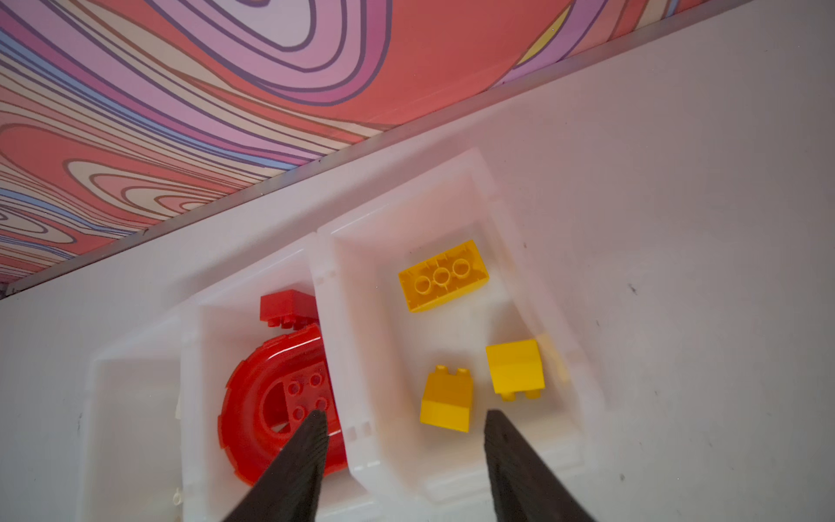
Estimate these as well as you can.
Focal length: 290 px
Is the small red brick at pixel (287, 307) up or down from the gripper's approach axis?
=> down
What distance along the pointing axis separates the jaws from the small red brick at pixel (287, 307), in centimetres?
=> 13.3 centimetres
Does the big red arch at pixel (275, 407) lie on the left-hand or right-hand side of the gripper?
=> left
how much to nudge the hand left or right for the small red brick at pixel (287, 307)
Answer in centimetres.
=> 8.8 centimetres left
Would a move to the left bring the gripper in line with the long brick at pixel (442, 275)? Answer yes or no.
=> no
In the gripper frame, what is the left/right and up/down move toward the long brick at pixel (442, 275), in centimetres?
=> 3.5 centimetres right, then 2.5 centimetres down
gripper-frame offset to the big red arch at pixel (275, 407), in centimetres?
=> 8.9 centimetres left, then 9.7 centimetres down, then 8.4 centimetres forward
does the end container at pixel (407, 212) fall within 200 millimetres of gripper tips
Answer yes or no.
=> yes
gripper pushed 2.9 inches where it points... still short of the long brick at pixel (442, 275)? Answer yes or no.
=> yes
